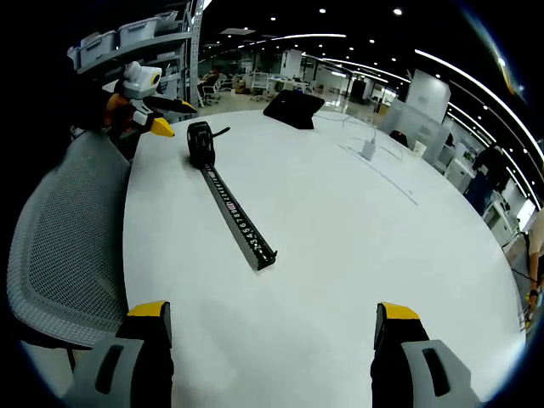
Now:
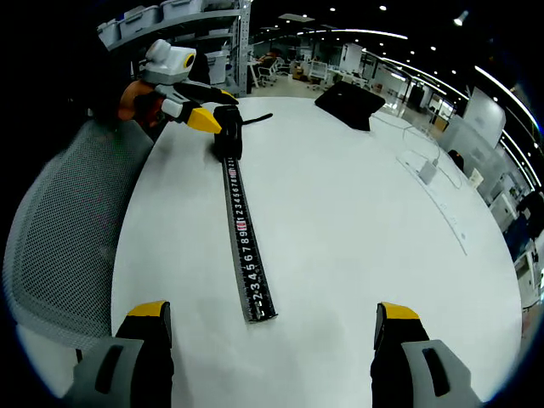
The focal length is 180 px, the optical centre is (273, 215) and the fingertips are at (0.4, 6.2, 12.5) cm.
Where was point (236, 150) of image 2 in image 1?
[210, 158]
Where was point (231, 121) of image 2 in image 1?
[205, 133]
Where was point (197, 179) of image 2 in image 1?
[182, 186]
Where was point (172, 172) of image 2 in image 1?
[158, 181]
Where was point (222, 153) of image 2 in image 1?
[199, 162]
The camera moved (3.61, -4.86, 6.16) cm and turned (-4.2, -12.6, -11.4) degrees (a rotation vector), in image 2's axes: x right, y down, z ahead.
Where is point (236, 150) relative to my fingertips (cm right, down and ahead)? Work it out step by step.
Same point in image 1: (210, 158)
Lens distortion: too large to triangulate
Depth by eye ≈ 27.7 cm
Right of the camera ≈ -6.0 cm
Down from the camera ≈ -10.6 cm
From the fingertips = (right, down, depth) - fingertips = (-6.0, -10.6, 27.7) - (0.4, 6.2, 12.5) = (-6.4, -16.8, 15.2) cm
Is that point where the fingertips would close? no
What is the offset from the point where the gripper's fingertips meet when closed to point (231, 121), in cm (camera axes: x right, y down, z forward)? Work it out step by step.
Same point in image 1: (205, 133)
Lens distortion: too large to triangulate
Depth by eye ≈ 25.6 cm
Right of the camera ≈ -6.7 cm
Down from the camera ≈ -15.2 cm
From the fingertips = (right, down, depth) - fingertips = (-6.7, -15.2, 25.6) - (0.4, 6.2, 12.5) = (-7.1, -21.4, 13.1) cm
Is that point where the fingertips would close? no
